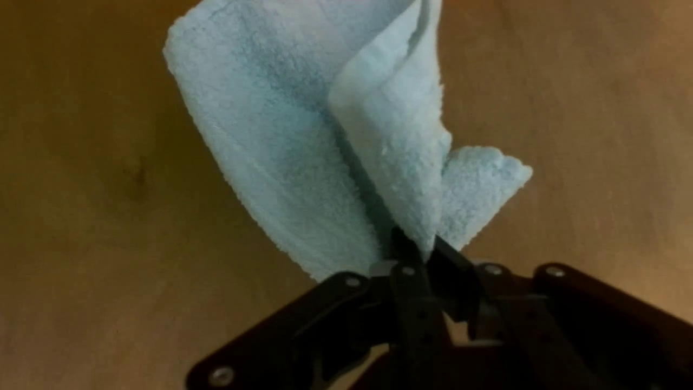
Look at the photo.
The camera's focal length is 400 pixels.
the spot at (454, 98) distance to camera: 7.9 in.
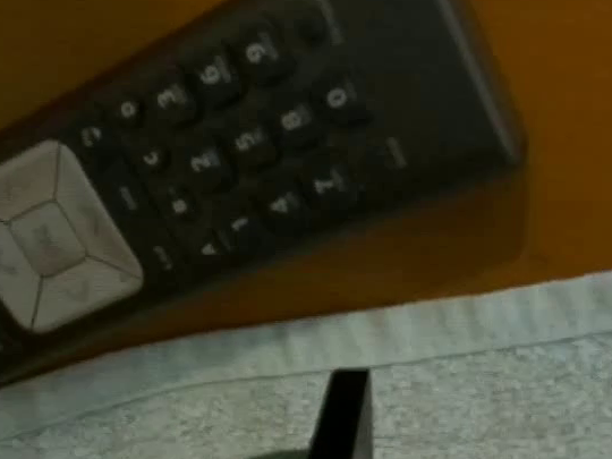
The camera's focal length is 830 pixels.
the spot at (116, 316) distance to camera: 7.2 in.
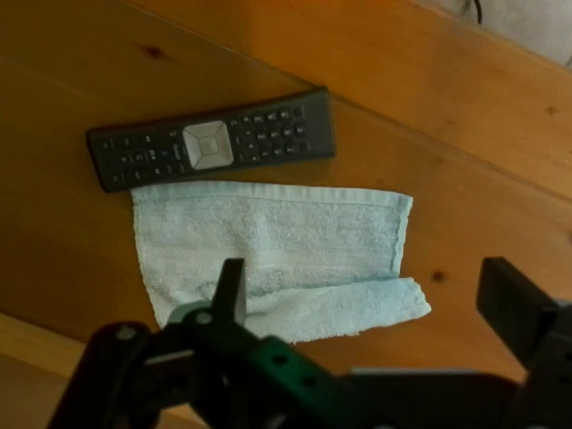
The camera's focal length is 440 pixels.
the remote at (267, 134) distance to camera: 12.8 in.
